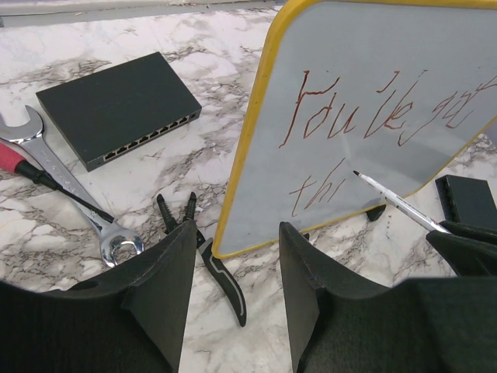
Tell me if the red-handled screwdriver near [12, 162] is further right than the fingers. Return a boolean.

False

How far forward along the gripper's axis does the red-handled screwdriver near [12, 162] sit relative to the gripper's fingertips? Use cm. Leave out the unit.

13.6

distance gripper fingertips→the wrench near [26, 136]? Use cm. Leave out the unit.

30.9

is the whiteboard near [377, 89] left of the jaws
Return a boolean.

False

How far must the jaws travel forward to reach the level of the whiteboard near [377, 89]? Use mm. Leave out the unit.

109

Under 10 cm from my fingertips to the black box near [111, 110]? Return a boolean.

False

